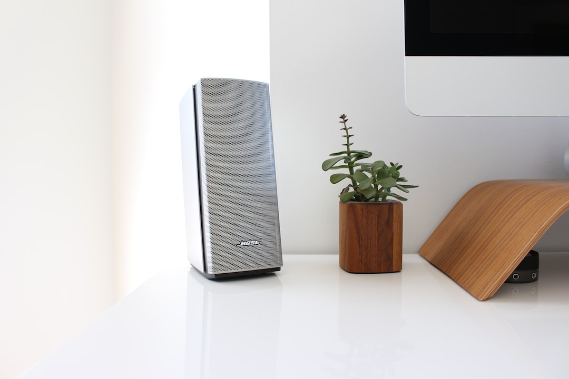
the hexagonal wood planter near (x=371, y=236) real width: 7.1 cm
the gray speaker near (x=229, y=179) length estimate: 21.3 cm
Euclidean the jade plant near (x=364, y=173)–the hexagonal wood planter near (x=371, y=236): 7.9 cm
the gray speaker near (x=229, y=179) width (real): 9.7 cm
